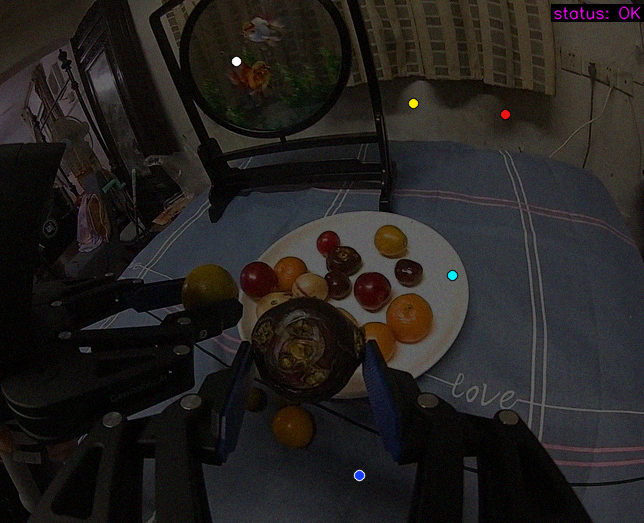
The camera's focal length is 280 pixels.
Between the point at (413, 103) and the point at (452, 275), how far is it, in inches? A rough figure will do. 34
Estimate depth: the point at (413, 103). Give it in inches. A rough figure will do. 35
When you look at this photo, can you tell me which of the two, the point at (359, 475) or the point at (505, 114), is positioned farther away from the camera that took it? point at (505, 114)
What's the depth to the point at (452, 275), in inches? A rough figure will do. 11
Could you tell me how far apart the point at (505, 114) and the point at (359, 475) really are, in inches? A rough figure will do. 43
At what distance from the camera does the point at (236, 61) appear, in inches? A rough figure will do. 14
